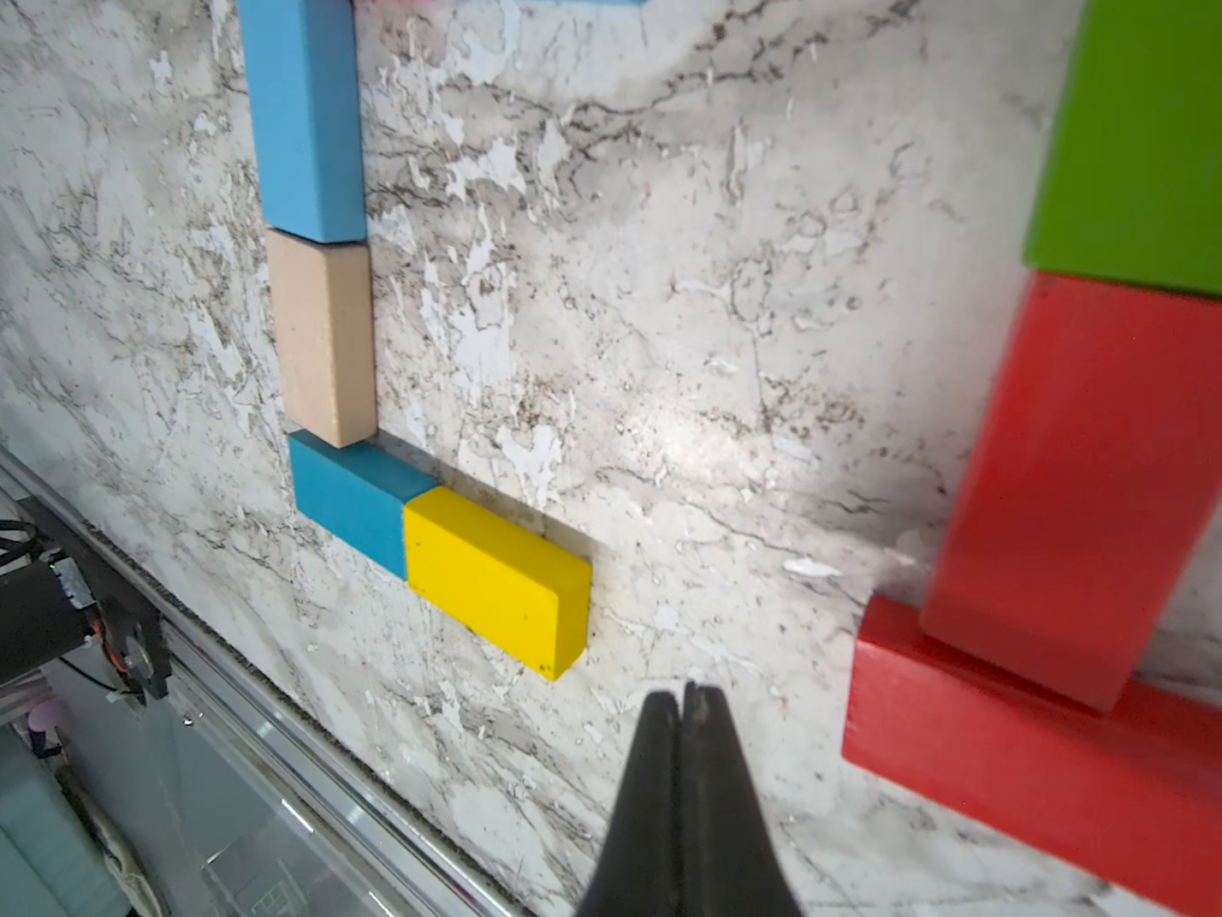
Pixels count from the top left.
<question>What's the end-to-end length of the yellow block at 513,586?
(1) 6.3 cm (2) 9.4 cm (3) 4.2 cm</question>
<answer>(1) 6.3 cm</answer>
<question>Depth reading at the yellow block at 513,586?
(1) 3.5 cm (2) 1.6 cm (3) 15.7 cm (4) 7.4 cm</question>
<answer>(3) 15.7 cm</answer>
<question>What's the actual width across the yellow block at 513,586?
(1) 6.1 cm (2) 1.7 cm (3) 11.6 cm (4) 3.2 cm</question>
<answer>(4) 3.2 cm</answer>
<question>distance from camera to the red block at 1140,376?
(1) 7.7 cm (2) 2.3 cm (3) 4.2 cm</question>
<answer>(1) 7.7 cm</answer>
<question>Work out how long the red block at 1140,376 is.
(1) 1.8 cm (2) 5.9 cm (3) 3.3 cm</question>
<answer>(2) 5.9 cm</answer>
